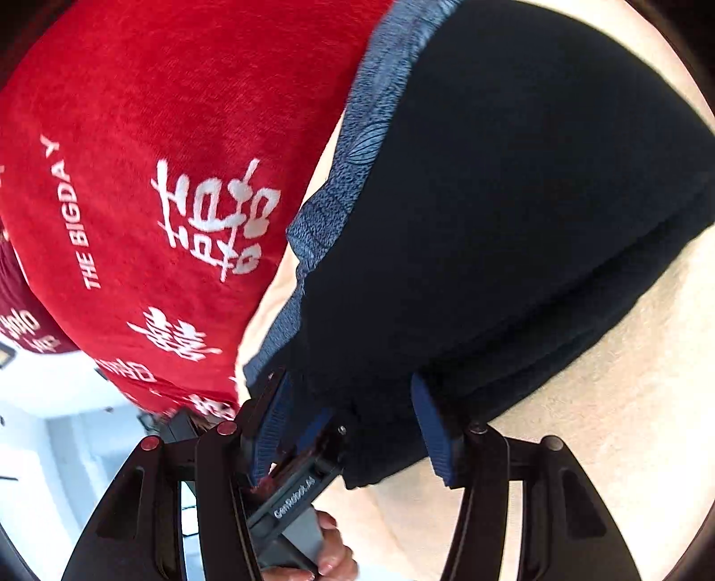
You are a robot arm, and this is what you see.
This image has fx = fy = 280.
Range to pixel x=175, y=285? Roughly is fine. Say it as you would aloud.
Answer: thirty-six centimetres
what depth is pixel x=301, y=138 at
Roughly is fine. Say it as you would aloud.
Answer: twenty centimetres
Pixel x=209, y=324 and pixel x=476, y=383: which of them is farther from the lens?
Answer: pixel x=209, y=324
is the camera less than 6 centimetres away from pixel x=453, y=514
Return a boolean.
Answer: false
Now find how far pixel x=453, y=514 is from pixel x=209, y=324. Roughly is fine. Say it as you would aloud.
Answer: forty-seven centimetres
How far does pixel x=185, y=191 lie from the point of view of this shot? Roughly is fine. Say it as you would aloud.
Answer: twenty-one centimetres
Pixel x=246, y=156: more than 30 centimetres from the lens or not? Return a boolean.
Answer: false
